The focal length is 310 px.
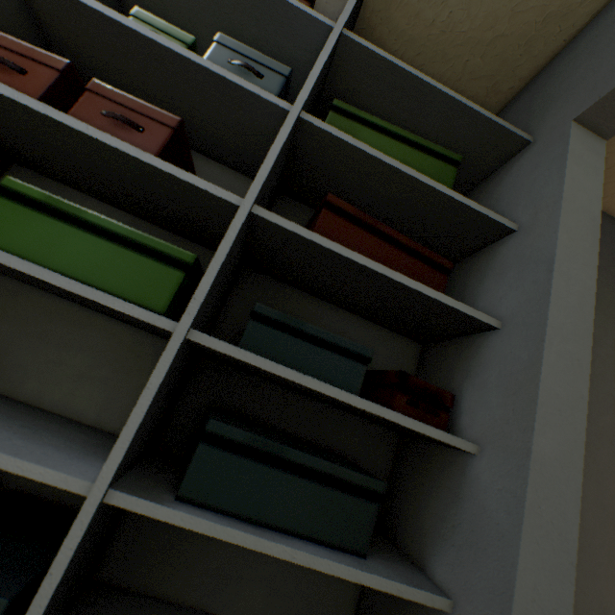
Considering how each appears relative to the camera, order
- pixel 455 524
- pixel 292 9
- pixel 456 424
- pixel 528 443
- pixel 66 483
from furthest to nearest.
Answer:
1. pixel 292 9
2. pixel 456 424
3. pixel 455 524
4. pixel 528 443
5. pixel 66 483

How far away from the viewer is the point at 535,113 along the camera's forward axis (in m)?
1.01

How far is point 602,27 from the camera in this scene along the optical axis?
0.87 metres

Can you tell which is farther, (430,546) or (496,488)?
(430,546)

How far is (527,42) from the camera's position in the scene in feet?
3.38

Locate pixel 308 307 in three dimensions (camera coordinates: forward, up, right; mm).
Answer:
(1012, 2, 5)

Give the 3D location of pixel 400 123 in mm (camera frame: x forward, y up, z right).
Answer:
(1060, 634, 320)

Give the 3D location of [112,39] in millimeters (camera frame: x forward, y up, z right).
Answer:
(764, 665, -483)

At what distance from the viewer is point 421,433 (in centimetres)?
69

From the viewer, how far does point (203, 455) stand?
0.58 metres

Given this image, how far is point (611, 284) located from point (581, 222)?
94cm

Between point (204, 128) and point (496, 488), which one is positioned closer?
point (496, 488)

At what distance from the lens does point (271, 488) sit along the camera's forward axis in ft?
1.98

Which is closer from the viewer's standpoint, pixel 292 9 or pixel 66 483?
pixel 66 483

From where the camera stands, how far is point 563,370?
632 millimetres

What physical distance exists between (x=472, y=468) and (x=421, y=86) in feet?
3.46

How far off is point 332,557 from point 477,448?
38 centimetres

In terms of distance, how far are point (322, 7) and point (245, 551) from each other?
5.91ft

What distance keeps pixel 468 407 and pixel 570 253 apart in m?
0.43

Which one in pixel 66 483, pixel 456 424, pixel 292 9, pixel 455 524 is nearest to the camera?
pixel 66 483

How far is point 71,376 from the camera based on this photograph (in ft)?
2.66

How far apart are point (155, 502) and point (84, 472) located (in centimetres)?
13

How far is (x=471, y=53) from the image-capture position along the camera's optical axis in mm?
1108
